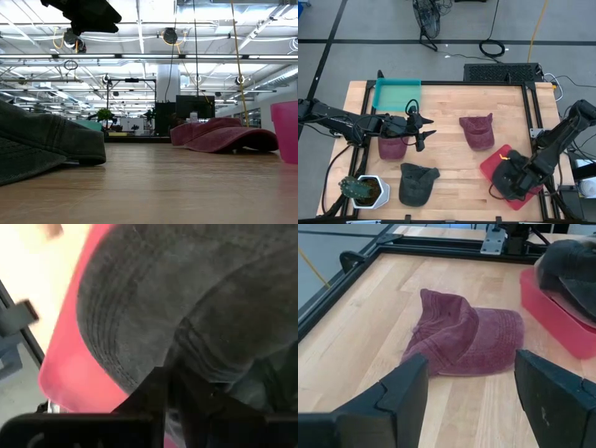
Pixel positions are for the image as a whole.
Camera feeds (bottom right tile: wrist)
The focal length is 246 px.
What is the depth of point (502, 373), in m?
0.374
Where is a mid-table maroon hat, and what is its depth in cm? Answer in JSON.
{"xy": [467, 334], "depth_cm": 37.3}
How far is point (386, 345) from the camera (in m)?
0.432
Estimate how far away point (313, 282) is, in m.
2.214
